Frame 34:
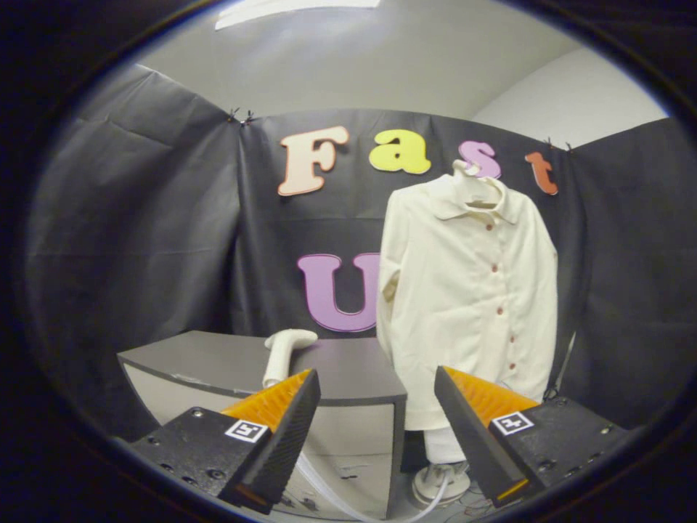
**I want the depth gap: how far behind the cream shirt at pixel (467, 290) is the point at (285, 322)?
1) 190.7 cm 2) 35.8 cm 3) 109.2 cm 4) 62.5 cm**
2) 35.8 cm

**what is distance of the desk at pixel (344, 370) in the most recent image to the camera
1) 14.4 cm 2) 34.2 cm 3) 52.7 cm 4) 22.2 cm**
2) 34.2 cm

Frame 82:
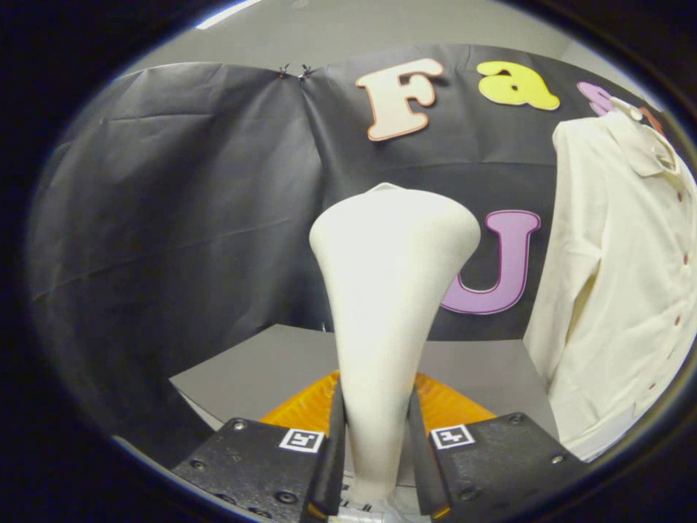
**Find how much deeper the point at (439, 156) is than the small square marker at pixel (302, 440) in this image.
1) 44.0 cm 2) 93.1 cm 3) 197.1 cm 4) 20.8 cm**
1) 44.0 cm

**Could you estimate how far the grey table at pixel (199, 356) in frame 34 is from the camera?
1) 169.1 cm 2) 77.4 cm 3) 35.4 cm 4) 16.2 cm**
3) 35.4 cm

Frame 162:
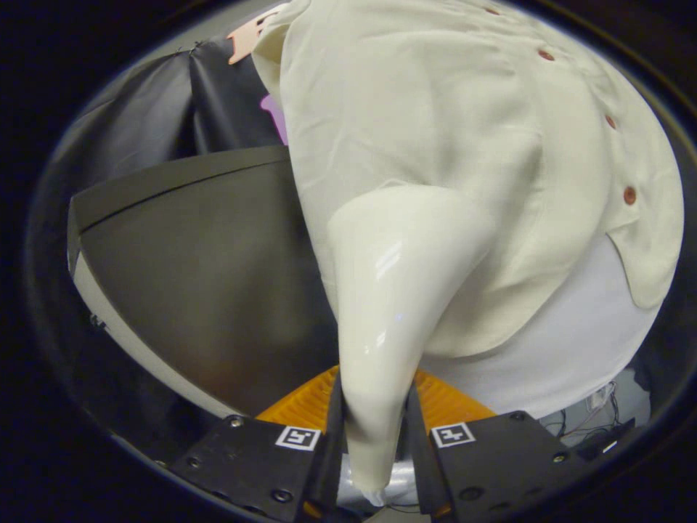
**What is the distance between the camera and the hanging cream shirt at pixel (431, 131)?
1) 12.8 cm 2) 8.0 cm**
1) 12.8 cm

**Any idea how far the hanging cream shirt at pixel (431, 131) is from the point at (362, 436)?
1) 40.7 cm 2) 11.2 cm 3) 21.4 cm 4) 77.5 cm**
3) 21.4 cm

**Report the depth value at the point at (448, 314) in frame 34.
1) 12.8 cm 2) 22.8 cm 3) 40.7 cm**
3) 40.7 cm

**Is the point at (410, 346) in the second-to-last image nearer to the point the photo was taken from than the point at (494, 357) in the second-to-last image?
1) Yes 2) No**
1) Yes

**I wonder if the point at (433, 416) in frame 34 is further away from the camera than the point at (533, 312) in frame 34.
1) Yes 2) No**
2) No

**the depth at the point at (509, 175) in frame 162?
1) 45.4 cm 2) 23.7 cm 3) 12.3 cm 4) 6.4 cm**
3) 12.3 cm

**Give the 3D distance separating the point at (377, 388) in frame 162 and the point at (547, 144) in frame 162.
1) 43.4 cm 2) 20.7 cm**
2) 20.7 cm

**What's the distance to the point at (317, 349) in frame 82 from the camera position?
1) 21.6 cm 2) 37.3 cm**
2) 37.3 cm

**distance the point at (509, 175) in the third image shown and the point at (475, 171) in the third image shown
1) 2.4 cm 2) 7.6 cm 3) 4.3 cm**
1) 2.4 cm

